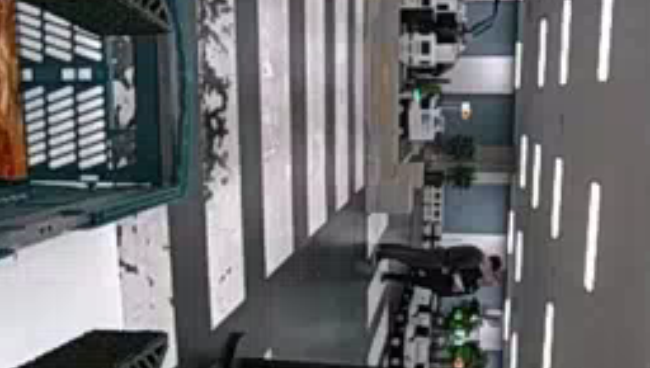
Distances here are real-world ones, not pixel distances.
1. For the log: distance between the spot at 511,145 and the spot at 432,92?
181.1 inches
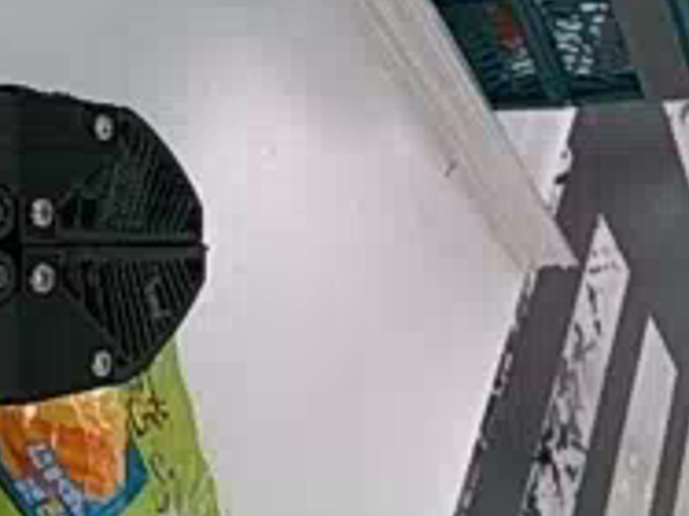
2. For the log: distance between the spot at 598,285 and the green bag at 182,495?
102.3 inches
